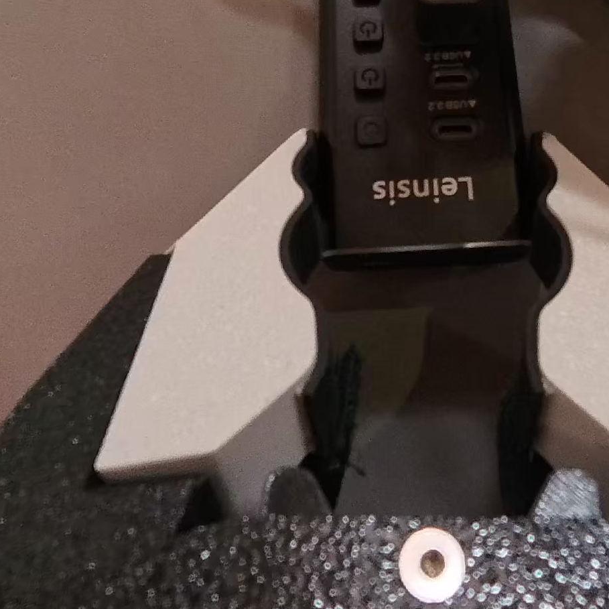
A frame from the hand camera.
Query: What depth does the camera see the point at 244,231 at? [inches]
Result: 4.0 inches
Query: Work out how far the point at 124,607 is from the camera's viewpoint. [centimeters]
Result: 5.8 centimeters
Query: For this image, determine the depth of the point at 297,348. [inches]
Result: 3.2 inches
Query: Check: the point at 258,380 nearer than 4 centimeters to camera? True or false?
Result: false
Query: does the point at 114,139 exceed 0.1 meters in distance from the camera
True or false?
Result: true
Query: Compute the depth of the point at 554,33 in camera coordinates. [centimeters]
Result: 13.8 centimeters
